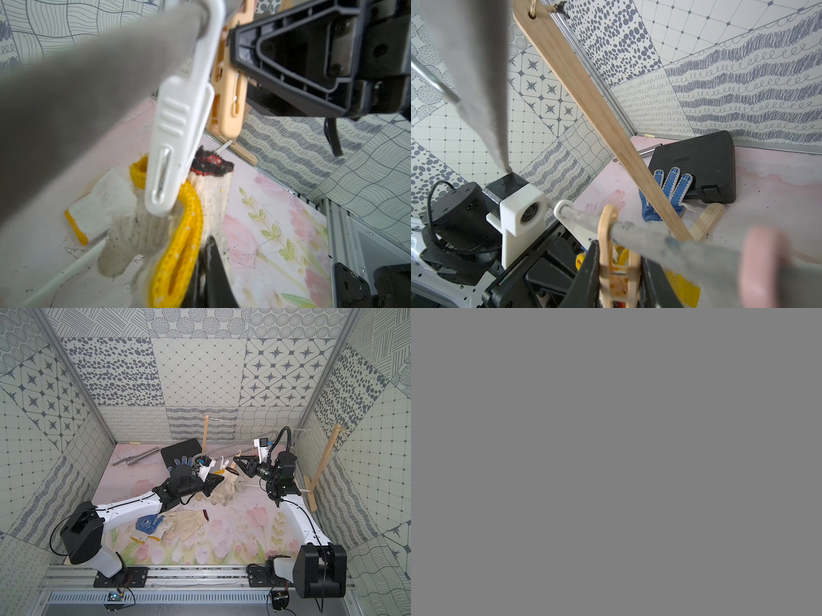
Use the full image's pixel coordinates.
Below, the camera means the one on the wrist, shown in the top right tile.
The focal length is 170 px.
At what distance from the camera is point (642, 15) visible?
1.533 feet

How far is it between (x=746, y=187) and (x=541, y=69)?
0.816 meters

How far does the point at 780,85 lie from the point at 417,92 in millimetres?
1018

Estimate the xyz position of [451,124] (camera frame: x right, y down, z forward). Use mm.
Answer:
(-592, -97, 616)

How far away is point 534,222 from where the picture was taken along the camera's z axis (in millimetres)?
163

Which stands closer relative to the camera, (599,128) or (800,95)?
(599,128)

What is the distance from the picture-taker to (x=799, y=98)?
0.345m

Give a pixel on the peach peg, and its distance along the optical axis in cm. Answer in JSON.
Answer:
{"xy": [608, 239], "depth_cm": 7.4}

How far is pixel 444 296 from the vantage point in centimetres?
37.7

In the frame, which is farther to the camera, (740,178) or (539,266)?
(740,178)

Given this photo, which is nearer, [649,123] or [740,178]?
[740,178]

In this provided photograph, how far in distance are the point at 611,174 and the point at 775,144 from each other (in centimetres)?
57.4

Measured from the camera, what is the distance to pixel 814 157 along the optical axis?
357mm

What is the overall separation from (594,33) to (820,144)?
736 millimetres

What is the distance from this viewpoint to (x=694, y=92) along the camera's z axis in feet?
1.690

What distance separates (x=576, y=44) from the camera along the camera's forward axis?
77.1cm

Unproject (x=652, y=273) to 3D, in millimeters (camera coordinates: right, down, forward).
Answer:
(14, 43, 67)

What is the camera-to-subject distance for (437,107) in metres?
0.592
